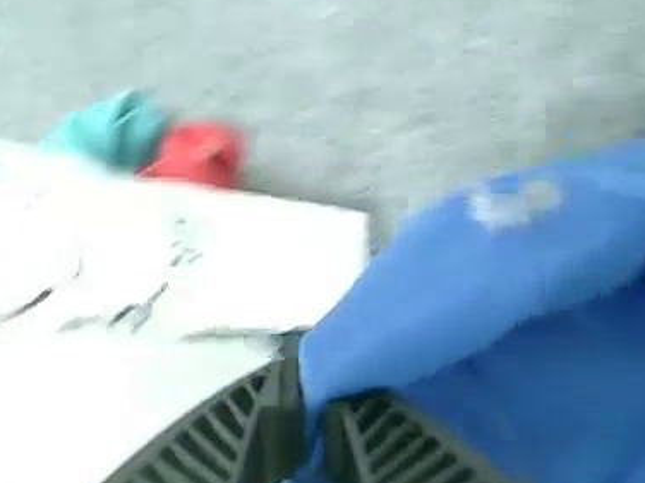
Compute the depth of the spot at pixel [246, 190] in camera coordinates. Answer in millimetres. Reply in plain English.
In camera coordinates, the spot at pixel [246, 190] has a depth of 368 millimetres.

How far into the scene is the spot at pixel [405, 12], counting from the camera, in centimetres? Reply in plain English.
The camera is separated from the spot at pixel [405, 12] by 36.9 centimetres.

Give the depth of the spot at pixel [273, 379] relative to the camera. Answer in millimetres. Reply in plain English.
The spot at pixel [273, 379] sits 122 millimetres from the camera.

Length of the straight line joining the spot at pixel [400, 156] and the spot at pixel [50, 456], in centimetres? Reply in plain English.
The spot at pixel [400, 156] and the spot at pixel [50, 456] are 19.5 centimetres apart.

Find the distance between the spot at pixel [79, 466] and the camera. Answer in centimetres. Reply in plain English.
The range from the camera to the spot at pixel [79, 466] is 22.6 centimetres.

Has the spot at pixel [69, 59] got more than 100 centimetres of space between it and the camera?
No

